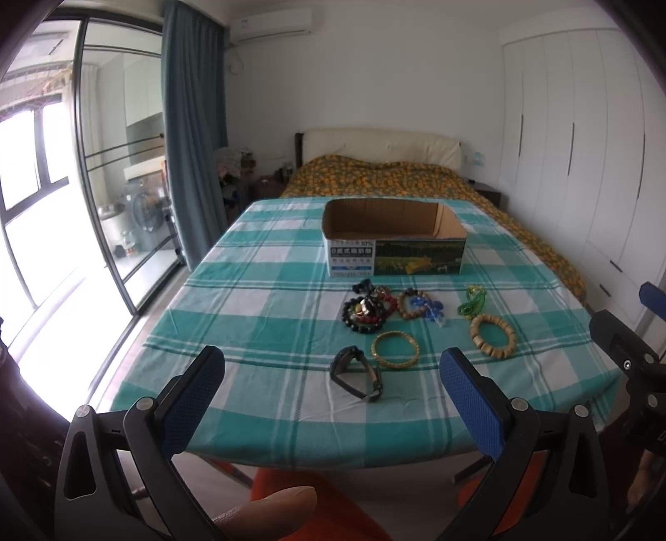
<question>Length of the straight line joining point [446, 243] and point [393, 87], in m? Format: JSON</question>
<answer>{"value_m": 2.508}</answer>
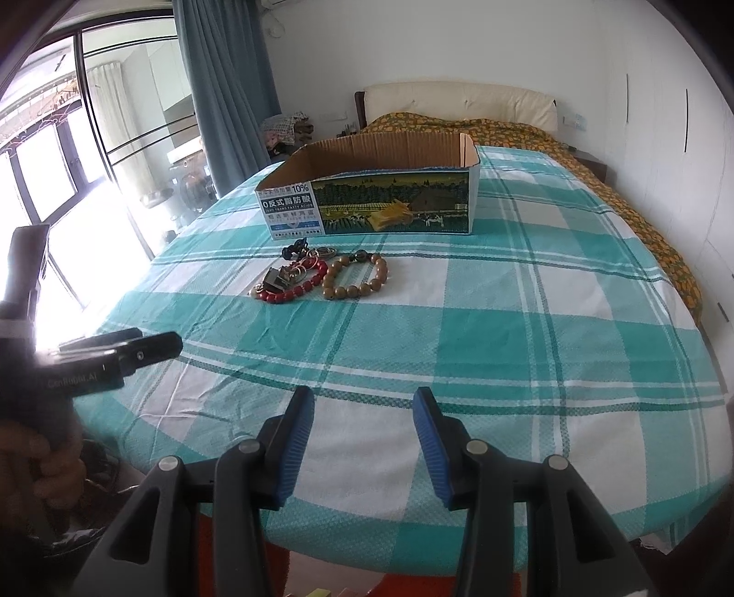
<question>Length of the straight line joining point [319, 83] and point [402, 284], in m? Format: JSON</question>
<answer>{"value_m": 2.718}</answer>
